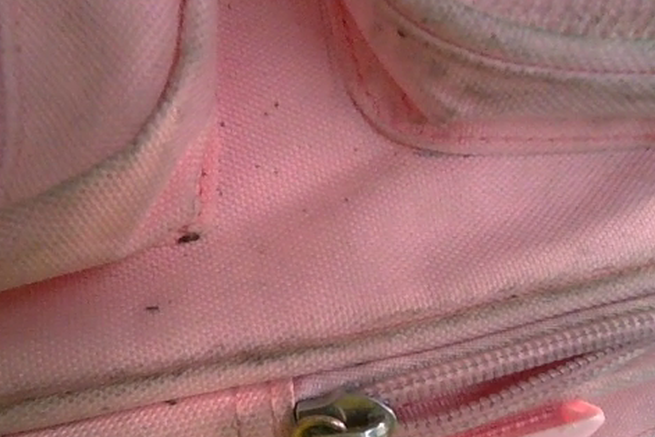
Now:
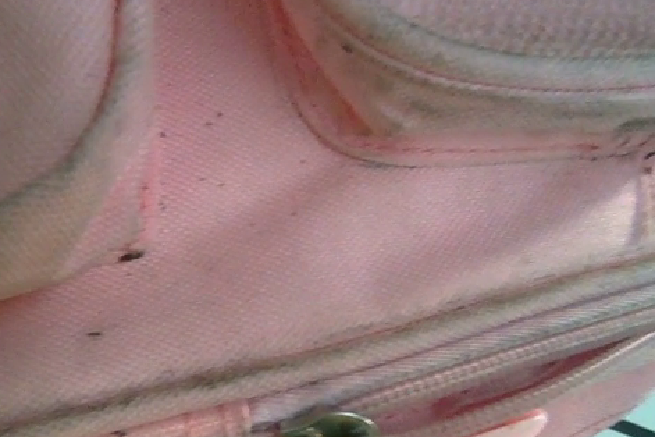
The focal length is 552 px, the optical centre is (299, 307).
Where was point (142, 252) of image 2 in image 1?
[199, 234]
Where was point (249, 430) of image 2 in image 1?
[294, 405]
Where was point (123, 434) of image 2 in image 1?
[173, 403]
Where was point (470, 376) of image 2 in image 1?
[518, 367]
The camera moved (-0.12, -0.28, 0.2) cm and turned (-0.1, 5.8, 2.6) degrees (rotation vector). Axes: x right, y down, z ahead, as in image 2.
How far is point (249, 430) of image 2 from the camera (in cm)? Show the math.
Match in image 1: (294, 405)
Lens distortion: small
Without the rotation = (294, 405) rotated by (0.1, -5.8, -2.6) degrees = (242, 406)
Shift in y = 406 - 430 = -24 px
Pixels from centre = 406 - 307 = 99 px
Depth = (focal length * move down - pixels from centre * move ahead) / shift = (552 * (-0.28) - 99 * 0.2) / (-24) = (-154.56 - 19.8) / (-24) = -174.36 / (-24) = 7.3 cm
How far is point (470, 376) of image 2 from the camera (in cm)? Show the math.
Match in image 1: (518, 367)
Lens distortion: small
Without the rotation = (518, 367) rotated by (0.1, -5.8, -2.6) degrees = (458, 356)
Shift in y = 356 - 376 = -20 px
Pixels from centre = 356 - 307 = 49 px
Depth = (focal length * move down - pixels from centre * move ahead) / shift = (552 * (-0.28) - 49 * 0.2) / (-20) = (-154.56 - 9.8) / (-20) = -164.36 / (-20) = 8.2 cm
